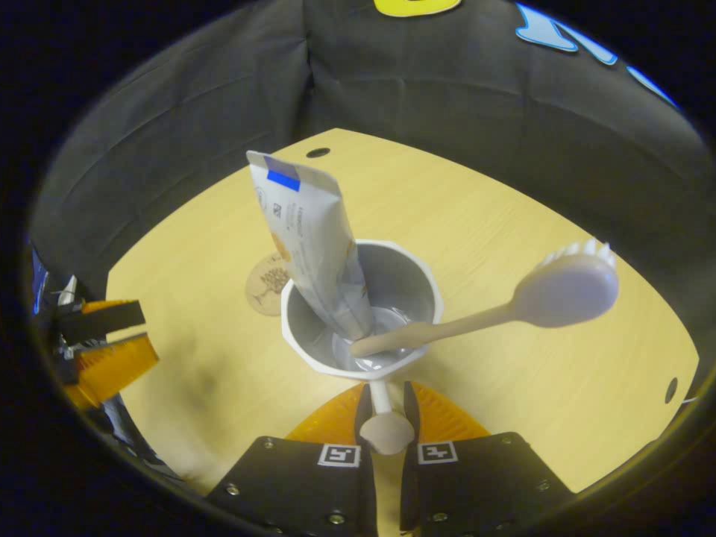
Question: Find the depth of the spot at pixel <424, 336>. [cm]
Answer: 10.7 cm

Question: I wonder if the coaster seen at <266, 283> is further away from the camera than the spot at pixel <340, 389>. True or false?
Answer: true

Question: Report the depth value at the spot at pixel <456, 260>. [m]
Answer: 0.267 m

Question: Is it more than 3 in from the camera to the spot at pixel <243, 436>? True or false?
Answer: true

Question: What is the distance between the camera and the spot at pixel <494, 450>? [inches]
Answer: 2.0 in

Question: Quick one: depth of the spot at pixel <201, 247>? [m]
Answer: 0.389 m

